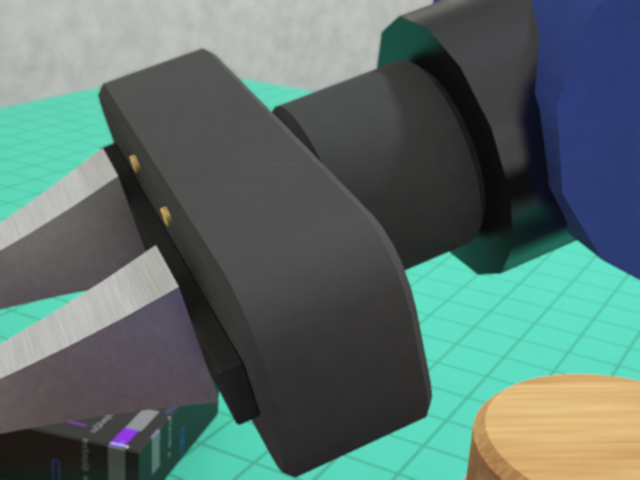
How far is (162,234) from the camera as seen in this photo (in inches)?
10.89

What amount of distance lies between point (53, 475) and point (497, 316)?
0.301 m

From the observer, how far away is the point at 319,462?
23.3 cm

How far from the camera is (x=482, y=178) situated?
0.278 m

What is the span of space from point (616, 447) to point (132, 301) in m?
0.115

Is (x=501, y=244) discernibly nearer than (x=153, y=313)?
No

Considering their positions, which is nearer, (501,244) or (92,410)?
(92,410)

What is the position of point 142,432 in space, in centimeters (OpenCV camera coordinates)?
(-7.2, 7.8, 41.2)

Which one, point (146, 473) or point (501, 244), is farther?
point (146, 473)

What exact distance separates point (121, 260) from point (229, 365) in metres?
0.088

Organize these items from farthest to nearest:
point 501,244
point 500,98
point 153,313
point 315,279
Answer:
1. point 501,244
2. point 500,98
3. point 153,313
4. point 315,279

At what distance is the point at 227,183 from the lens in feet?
0.814

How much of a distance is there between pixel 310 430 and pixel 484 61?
107mm

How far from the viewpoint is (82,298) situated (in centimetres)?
25.0

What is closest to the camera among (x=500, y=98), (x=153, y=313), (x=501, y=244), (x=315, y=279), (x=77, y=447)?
(x=315, y=279)

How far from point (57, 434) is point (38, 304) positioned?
19.7cm

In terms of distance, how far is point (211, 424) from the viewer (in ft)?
1.564

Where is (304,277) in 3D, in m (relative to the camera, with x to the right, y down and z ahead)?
(-0.003, 0.008, 0.215)

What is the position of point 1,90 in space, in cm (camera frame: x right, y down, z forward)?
(-84.6, -39.7, 271.8)

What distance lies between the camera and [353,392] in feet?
0.736

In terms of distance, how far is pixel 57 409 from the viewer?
0.807ft

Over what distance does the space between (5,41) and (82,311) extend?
2.616m

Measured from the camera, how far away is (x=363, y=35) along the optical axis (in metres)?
3.775
